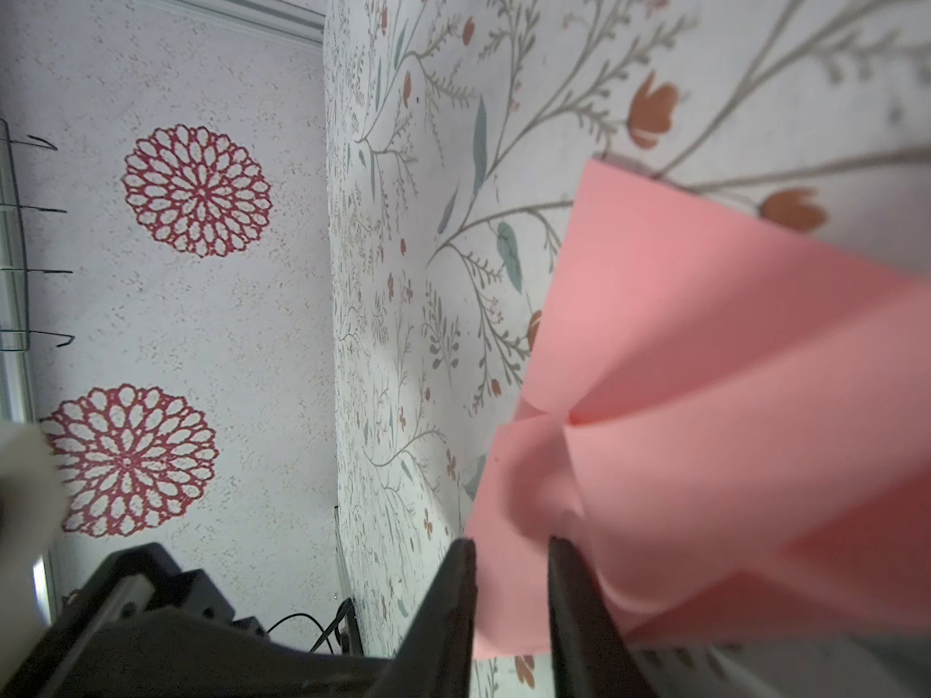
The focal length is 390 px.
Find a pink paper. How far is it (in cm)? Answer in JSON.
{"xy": [720, 481], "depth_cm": 6.0}
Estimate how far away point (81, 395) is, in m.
0.52
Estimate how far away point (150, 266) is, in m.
0.54
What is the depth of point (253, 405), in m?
0.62
